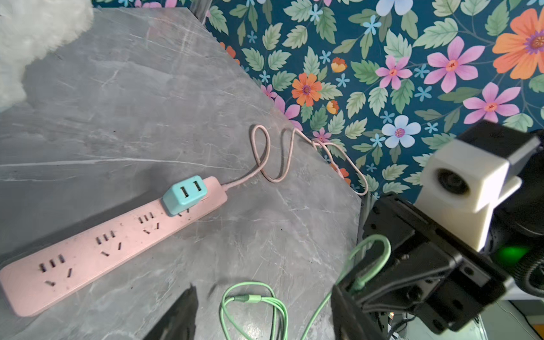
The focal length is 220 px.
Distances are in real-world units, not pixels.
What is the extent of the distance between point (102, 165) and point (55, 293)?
0.148 m

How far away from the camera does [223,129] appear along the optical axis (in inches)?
17.56

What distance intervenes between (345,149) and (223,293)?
527 millimetres

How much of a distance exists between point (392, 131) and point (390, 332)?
0.449 metres

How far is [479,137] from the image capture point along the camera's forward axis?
127 mm

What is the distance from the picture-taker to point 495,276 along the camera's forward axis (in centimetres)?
14.3

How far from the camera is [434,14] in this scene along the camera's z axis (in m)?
0.462

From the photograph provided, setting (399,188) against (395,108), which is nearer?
(395,108)

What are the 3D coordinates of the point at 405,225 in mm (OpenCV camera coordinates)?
(107, 42, 173)

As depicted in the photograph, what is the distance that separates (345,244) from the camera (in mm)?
508

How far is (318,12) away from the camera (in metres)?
0.536

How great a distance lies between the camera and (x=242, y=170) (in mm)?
424

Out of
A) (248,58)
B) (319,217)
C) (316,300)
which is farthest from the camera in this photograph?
(248,58)

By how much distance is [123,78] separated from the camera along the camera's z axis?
1.184 feet

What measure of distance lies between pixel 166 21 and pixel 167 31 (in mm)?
36

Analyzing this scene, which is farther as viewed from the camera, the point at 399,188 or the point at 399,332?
the point at 399,188

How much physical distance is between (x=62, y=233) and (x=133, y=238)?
2.75 inches

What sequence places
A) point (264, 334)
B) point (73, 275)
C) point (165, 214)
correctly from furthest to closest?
point (264, 334)
point (165, 214)
point (73, 275)

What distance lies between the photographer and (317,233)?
467mm

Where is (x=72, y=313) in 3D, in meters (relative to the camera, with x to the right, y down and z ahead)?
(-0.190, 0.129, 0.197)

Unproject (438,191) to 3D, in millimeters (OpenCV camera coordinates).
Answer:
(108, 13, 141)

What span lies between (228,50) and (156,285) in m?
0.629

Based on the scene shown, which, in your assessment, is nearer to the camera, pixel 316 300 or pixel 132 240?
pixel 132 240
